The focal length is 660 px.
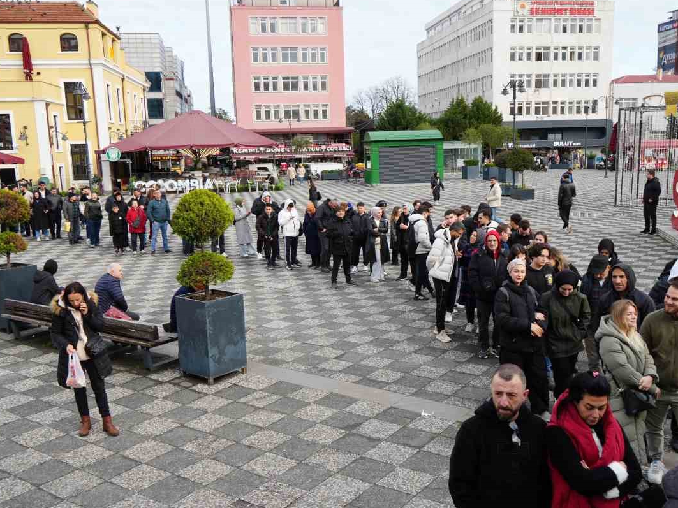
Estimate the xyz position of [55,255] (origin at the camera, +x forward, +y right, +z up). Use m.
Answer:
(18.80, -7.95, -0.06)

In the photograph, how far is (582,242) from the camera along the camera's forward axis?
17.9 metres

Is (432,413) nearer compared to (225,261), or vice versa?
(432,413)

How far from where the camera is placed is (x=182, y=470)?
5845mm

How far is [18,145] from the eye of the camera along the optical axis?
134 ft

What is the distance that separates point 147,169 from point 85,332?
48.0 metres

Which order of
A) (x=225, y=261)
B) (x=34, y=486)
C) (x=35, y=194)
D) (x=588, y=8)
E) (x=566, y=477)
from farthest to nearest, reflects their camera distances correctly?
(x=588, y=8) > (x=35, y=194) > (x=225, y=261) > (x=34, y=486) > (x=566, y=477)

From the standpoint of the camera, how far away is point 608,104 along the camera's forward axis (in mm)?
73474

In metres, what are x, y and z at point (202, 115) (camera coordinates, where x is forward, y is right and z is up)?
(17.21, -3.51, 3.56)

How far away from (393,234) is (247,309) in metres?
4.67

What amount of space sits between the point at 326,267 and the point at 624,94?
67663 millimetres

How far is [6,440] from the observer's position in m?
6.64

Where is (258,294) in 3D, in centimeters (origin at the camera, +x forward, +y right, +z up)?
(1325, -160, -82)

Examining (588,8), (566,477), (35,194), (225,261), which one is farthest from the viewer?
(588,8)

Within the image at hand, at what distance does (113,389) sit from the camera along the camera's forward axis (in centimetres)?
797

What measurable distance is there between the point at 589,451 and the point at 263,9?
66.4m

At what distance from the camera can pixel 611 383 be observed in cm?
500

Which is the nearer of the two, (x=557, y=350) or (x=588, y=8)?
(x=557, y=350)

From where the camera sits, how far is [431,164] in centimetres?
3870

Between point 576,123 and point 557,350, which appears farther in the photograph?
point 576,123

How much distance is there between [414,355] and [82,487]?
15.1ft

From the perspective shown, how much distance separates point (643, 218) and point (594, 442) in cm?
2222

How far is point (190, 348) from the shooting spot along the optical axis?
8.14 metres
